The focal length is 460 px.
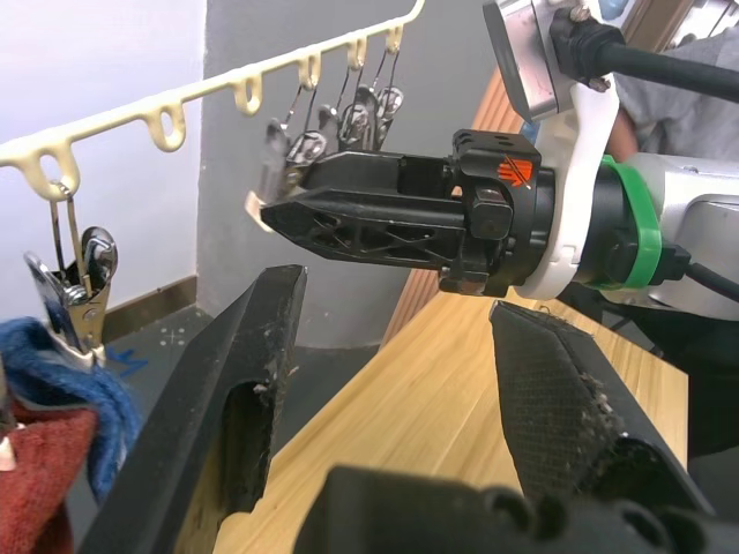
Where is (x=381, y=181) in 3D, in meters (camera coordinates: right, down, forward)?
(0.004, -0.037, 0.179)

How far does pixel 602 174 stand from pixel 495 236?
0.05 m

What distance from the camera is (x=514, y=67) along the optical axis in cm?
13.4

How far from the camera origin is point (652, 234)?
14.3 centimetres

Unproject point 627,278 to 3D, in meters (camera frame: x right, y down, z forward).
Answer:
(0.084, 0.001, 0.147)

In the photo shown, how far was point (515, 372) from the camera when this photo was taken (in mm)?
89

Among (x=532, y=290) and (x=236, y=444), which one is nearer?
(x=236, y=444)

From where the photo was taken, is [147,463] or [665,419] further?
[665,419]

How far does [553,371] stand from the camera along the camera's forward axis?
0.249ft

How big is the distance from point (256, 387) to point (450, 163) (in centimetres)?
13.6

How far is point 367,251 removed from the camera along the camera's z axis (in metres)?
0.15

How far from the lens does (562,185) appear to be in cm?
14.3

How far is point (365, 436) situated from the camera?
0.37 m

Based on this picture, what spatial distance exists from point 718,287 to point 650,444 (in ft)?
0.37

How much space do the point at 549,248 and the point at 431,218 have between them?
0.132 ft

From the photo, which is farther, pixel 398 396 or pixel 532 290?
pixel 398 396

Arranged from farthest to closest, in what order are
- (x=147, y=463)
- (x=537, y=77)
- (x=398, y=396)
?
(x=398, y=396), (x=537, y=77), (x=147, y=463)

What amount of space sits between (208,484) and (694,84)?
0.416 feet

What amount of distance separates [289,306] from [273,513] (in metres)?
0.28

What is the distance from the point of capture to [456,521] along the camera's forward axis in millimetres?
43

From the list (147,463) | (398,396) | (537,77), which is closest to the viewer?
(147,463)

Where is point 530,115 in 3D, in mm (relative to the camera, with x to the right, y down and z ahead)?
(49, -49, 139)

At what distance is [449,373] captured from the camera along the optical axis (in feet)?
1.48
